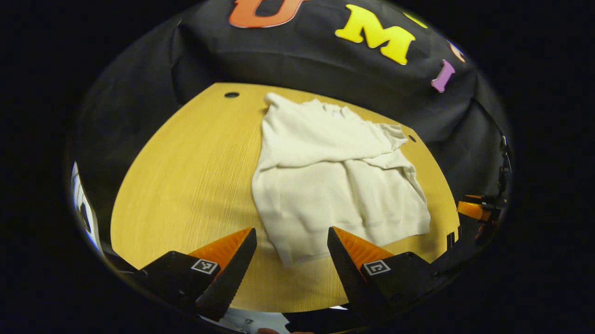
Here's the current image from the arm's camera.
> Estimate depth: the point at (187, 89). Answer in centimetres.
46.8 cm
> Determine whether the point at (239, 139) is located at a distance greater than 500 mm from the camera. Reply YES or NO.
NO
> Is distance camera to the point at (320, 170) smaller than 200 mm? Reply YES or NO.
NO
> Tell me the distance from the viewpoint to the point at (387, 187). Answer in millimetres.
272 mm
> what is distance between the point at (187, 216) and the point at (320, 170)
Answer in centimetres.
23.5 cm
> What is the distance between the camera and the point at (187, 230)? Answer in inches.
5.8 in
